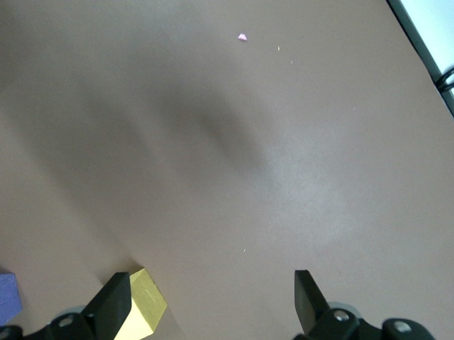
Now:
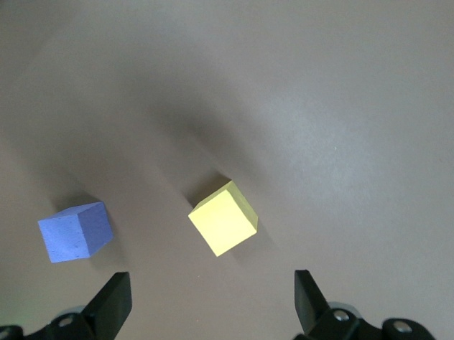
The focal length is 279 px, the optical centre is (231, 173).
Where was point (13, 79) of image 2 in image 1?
out of view
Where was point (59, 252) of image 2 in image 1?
out of view
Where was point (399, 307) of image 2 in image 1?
out of view
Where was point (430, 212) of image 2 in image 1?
hidden
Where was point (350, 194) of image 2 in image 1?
[254, 294]
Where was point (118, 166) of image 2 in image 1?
[33, 241]
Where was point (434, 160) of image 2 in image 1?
[332, 271]
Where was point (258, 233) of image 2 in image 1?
[166, 320]
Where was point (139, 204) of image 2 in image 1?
[50, 280]
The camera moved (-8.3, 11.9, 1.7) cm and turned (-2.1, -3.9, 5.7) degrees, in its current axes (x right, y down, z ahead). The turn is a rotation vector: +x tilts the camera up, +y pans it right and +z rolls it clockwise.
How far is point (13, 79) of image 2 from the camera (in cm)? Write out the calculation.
Match in image 1: out of view, so can't triangulate
Estimated depth ≈ 39.3 cm
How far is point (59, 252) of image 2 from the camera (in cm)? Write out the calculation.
Match in image 1: out of view, so can't triangulate
Estimated depth ≈ 36.5 cm
